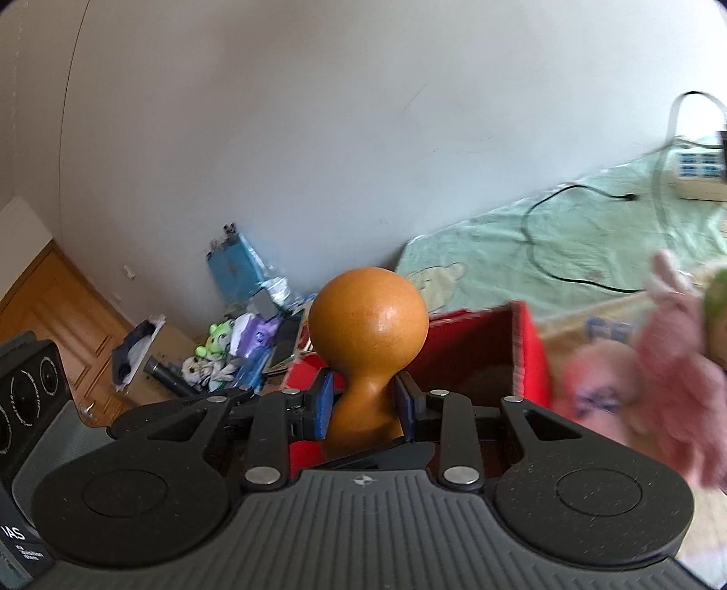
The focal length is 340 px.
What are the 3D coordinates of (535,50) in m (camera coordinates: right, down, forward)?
(0.278, -0.395, 0.391)

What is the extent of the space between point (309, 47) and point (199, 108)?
35.3 centimetres

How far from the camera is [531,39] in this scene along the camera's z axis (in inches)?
14.99

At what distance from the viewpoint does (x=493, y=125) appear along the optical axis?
1.707ft

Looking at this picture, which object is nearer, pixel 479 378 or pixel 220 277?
pixel 479 378

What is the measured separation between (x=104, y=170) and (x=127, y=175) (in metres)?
0.180

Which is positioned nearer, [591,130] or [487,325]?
[487,325]

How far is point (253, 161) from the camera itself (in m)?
0.758

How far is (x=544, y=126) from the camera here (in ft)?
1.580

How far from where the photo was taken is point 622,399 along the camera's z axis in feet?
0.694

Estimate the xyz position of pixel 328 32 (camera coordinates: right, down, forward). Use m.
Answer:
(-0.066, -0.478, 0.482)

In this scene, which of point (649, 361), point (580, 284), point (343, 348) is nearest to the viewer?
point (343, 348)

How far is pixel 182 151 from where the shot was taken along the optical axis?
801mm

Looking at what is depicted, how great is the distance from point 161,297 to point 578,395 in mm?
1763

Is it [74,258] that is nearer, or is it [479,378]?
[479,378]

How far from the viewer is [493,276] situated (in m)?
0.507

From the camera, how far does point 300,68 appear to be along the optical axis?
0.552m

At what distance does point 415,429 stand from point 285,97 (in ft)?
2.318

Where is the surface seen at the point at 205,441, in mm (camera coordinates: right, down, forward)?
(-35, 33, 64)

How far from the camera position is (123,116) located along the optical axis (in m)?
0.764

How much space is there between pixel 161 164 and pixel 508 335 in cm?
105.7

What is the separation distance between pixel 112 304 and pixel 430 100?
256.9 cm

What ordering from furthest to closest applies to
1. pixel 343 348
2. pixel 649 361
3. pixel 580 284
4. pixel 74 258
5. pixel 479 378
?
pixel 74 258
pixel 580 284
pixel 479 378
pixel 649 361
pixel 343 348
